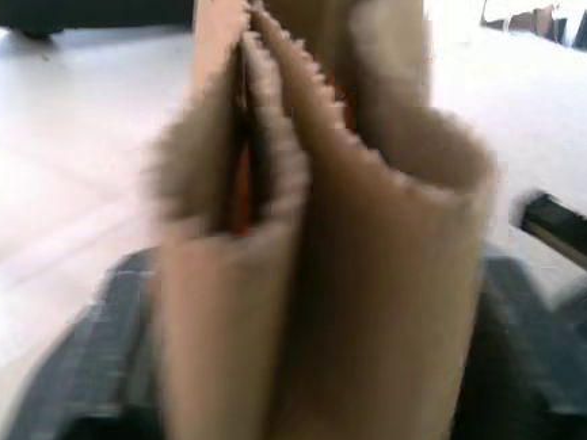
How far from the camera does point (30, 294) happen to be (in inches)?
9.01

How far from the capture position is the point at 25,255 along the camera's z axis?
0.250 meters

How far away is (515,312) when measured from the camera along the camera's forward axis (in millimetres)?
68

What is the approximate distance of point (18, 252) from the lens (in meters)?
0.251
